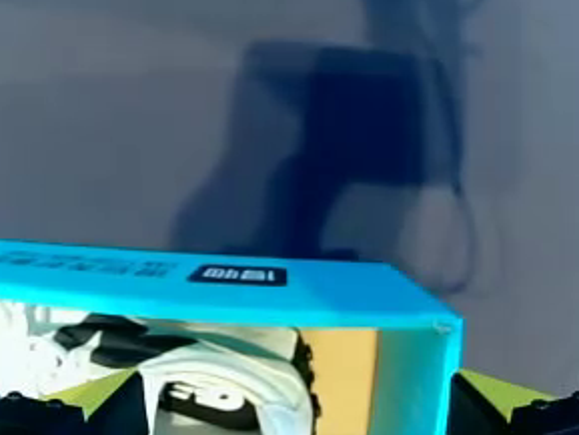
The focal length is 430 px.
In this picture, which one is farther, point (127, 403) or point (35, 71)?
point (35, 71)

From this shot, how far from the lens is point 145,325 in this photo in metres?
0.268

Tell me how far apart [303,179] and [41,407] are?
26.6cm

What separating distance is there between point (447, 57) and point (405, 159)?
0.096 meters

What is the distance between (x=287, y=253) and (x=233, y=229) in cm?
4.5

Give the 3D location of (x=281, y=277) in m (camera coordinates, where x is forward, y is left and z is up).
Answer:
(0.251, 0.005, -0.036)

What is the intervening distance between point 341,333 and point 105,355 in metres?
0.177

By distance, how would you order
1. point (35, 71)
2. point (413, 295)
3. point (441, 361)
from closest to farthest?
point (441, 361) < point (413, 295) < point (35, 71)

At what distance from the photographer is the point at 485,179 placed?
32.2 centimetres

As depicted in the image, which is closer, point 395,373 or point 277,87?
point 395,373

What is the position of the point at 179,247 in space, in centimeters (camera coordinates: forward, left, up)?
(32.2, 8.6, -2.3)

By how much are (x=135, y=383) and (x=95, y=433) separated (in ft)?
0.091

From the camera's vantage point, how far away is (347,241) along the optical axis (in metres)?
0.323

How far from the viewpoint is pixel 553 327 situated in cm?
33.2

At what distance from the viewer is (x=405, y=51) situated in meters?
0.315

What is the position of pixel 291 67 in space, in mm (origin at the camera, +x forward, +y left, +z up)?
(315, -1, 117)

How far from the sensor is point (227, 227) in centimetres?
32.1

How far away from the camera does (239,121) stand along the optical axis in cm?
31.7

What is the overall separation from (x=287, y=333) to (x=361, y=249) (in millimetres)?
86

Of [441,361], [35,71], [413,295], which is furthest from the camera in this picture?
[35,71]

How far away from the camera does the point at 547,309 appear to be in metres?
0.331

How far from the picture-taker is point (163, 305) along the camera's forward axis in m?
0.183
